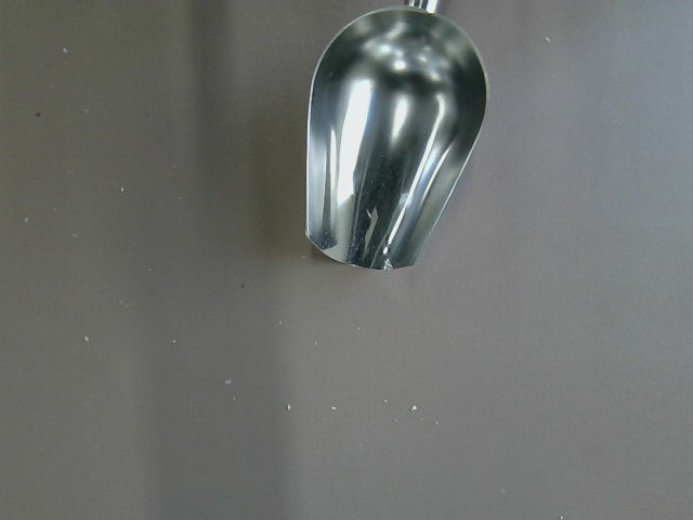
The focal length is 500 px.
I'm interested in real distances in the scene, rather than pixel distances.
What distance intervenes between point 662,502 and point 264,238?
1.017 ft

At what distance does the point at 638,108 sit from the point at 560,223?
85mm

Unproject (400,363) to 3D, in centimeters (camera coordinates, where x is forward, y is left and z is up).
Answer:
(32.1, -3.4, -6.7)

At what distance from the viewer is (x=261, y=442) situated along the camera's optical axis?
32.6 cm

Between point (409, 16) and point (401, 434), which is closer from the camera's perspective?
point (409, 16)

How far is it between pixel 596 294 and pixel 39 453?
375 millimetres

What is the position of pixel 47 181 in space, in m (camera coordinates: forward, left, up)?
(0.317, 0.191, 0.049)

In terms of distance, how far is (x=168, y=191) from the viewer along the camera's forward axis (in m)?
0.316

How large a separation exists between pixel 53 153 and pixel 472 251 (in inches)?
10.70

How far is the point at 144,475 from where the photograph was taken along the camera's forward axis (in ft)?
1.077

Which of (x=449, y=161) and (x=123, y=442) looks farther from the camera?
(x=123, y=442)

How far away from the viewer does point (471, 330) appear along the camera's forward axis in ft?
1.048

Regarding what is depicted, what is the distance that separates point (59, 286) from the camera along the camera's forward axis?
321 mm

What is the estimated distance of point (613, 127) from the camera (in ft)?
1.018

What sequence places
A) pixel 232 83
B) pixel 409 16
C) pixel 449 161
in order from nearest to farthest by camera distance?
pixel 409 16 → pixel 449 161 → pixel 232 83

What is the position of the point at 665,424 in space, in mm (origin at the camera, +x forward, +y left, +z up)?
(322, -205, -107)

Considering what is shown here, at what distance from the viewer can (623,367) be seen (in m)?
0.320

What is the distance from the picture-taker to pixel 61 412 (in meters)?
0.326

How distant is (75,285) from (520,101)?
30.4cm

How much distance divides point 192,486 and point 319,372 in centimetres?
11.4

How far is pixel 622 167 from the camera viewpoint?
0.312m

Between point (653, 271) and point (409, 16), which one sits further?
point (653, 271)

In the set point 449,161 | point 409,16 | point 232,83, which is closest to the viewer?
point 409,16
